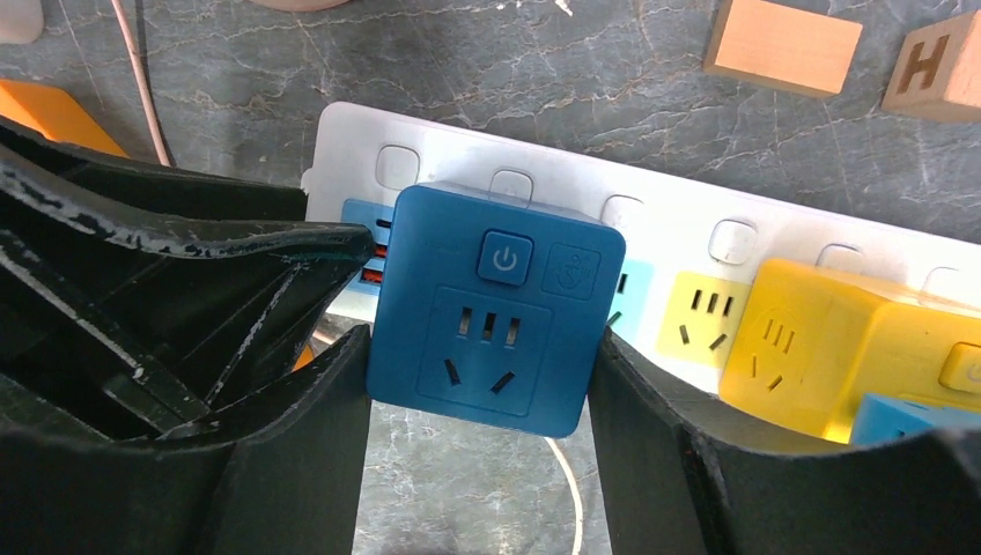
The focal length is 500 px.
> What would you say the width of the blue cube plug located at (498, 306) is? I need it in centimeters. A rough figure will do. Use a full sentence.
The blue cube plug located at (498, 306) has a width of 6 centimeters.
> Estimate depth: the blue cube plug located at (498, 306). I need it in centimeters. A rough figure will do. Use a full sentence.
The range from the camera to the blue cube plug located at (498, 306) is 13 centimeters.
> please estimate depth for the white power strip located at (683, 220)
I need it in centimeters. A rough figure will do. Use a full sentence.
The range from the camera to the white power strip located at (683, 220) is 18 centimeters.
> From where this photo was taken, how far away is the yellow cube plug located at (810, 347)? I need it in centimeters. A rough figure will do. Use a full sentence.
The distance between the lens and the yellow cube plug located at (810, 347) is 15 centimeters.
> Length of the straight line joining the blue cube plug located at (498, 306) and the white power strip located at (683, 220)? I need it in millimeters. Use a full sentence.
In the real scene, the blue cube plug located at (498, 306) and the white power strip located at (683, 220) are separated by 92 millimeters, point to point.
